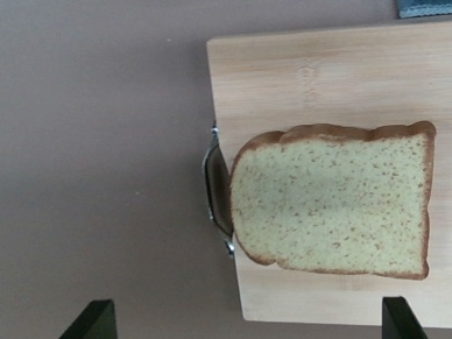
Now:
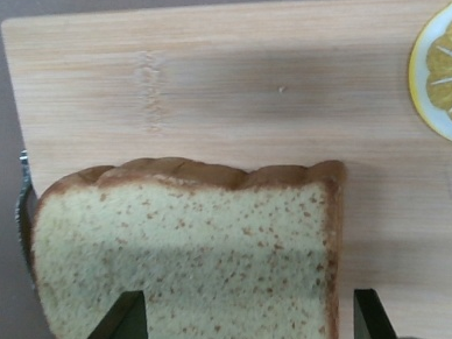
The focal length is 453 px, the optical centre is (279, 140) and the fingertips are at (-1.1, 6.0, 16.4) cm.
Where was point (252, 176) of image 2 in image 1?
[377, 132]
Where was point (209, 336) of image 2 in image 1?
[347, 234]
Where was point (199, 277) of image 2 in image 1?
[343, 197]
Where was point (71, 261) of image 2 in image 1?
[257, 193]
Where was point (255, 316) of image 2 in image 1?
[378, 219]
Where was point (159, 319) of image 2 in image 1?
[314, 226]
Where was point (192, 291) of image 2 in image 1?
[338, 206]
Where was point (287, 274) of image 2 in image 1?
[399, 191]
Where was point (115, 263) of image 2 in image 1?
[288, 192]
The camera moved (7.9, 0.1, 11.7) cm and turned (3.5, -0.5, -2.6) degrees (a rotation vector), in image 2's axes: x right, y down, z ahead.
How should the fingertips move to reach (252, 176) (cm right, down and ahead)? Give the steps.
Same point in image 1: (377, 132)
Lens distortion: small
Without the rotation = (377, 132) rotated by (-3.5, 0.5, 2.6) degrees = (381, 164)
Shift in x = 381 - 252 = 129 px
Pixels from centre = 381 - 279 = 102 px
Depth = (focal length × move right - pixels from centre × move ahead) / shift = (453 × 7.9 - 102 × 11.7) / 129 = (3578.7 - 1193.4) / 129 = 2385.3 / 129 = 18.5 cm
Right of the camera = (x - centre x) × depth / focal length = (252 - 279) × 18.5 / 453 = -1.1 cm
Down from the camera = (y - centre y) × depth / focal length = (176 - 140) × 18.5 / 453 = 1.5 cm
Offset = (right, down, depth) - fingertips = (-1.1, 1.5, 18.5) - (-1.1, 6.0, 16.4) = (0.0, -4.5, 2.1) cm
Would closing now pinch that exact spot? no
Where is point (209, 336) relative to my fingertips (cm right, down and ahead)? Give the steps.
Same point in image 1: (347, 234)
Lens distortion: small
Without the rotation = (347, 234) rotated by (-3.5, 0.5, 2.6) degrees = (347, 267)
Shift in x = 347 - 209 = 138 px
Pixels from centre = 347 - 279 = 68 px
Depth = (focal length × move right - pixels from centre × move ahead) / shift = (453 × 7.9 - 68 × 11.7) / 138 = (3578.7 - 795.6) / 138 = 2783.1 / 138 = 20.2 cm
Right of the camera = (x - centre x) × depth / focal length = (209 - 279) × 20.2 / 453 = -3.1 cm
Down from the camera = (y - centre y) × depth / focal length = (336 - 140) × 20.2 / 453 = 8.7 cm
Offset = (right, down, depth) - fingertips = (-3.1, 8.7, 20.2) - (-1.1, 6.0, 16.4) = (-2.0, 2.7, 3.8) cm
Would closing now pinch that exact spot? no
